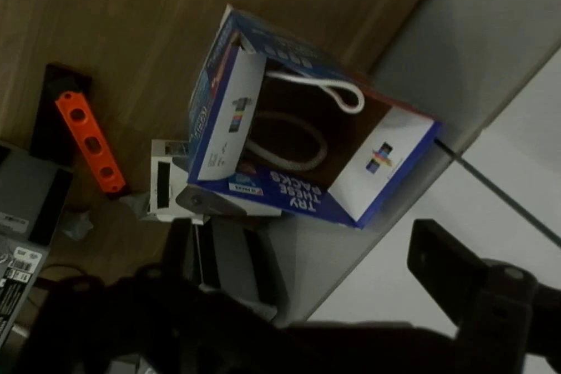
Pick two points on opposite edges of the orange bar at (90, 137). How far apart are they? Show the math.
Actual span ≈ 19.1 cm
Endpoints: (65, 91), (119, 191)
Span in pixels = √((119 − 65)² + (191 − 91)²) = 114 px
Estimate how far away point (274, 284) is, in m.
0.721
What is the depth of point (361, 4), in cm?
60.7
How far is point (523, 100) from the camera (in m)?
0.437
